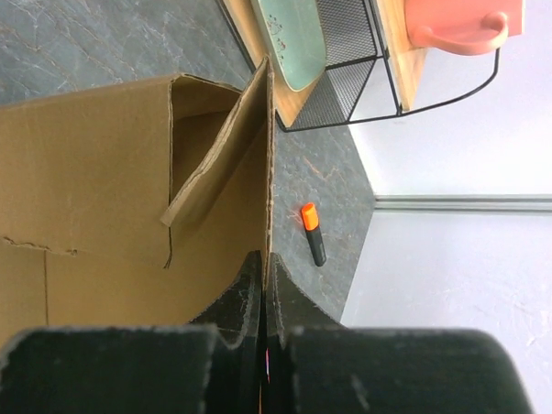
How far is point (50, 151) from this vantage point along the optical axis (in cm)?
14.1

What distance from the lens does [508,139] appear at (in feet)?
2.011

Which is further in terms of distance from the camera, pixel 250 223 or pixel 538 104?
pixel 538 104

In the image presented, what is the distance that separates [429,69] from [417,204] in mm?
315

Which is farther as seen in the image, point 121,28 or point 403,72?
point 403,72

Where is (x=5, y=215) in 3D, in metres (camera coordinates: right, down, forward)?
(-0.131, 0.004, 0.168)

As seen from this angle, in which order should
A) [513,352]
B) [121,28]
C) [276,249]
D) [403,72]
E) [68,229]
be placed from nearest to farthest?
[68,229] < [121,28] < [403,72] < [276,249] < [513,352]

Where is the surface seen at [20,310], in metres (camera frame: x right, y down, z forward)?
(-0.172, 0.069, 0.234)

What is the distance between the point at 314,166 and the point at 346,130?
0.468 feet

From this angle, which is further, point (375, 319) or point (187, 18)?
point (375, 319)

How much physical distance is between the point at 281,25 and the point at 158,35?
180mm

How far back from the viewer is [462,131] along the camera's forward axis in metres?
0.633

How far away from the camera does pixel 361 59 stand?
534 mm

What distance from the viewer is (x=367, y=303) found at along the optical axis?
2.287 ft

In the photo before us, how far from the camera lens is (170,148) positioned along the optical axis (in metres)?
0.109

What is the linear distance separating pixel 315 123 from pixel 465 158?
369 millimetres

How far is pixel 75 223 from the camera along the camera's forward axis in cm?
13.8

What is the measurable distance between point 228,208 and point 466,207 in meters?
0.707

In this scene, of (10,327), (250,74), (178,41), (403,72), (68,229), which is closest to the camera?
(68,229)

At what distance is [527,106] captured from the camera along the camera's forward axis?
0.557 metres

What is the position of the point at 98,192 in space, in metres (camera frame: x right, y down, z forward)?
(-0.064, -0.005, 0.127)

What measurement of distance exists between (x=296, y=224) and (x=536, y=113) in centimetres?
41.5

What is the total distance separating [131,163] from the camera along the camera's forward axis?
0.117 meters
